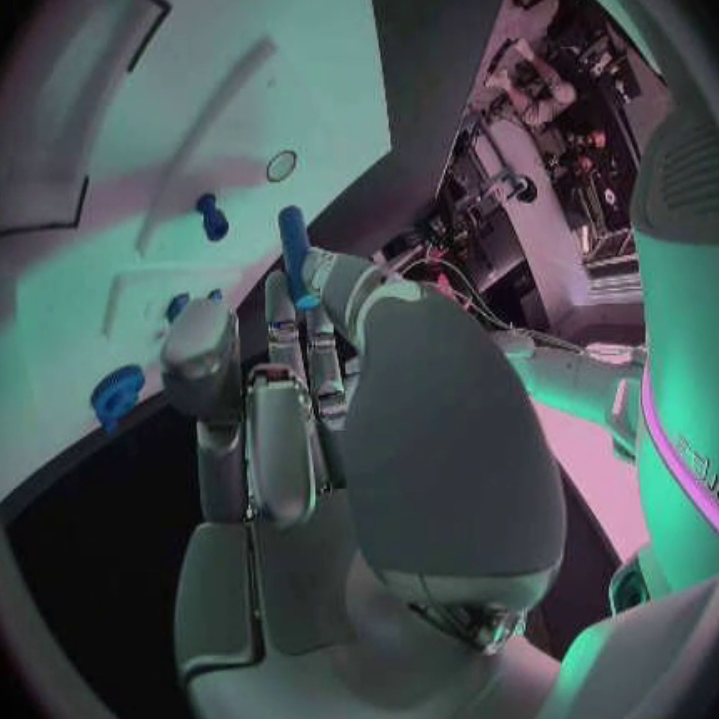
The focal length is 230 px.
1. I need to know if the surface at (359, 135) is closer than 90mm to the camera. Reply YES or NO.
NO
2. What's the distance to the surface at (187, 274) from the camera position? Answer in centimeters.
13.5
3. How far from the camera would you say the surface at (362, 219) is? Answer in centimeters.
32.6
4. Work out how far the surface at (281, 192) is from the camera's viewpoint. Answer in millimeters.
144
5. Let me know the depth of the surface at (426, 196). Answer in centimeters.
42.2
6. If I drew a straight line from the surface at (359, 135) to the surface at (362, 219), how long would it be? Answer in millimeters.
184
